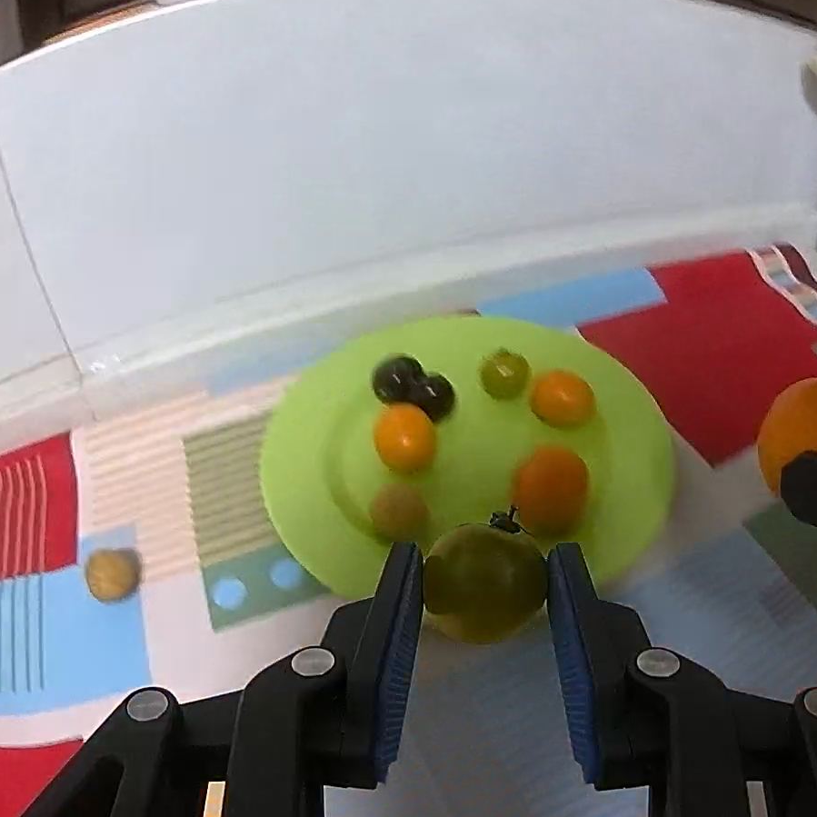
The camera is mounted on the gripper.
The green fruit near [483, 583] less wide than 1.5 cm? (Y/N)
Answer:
N
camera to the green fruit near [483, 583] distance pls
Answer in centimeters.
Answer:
11 cm
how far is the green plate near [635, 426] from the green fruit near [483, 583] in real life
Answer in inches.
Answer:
8 in
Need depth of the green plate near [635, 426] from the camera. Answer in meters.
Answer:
0.30 m
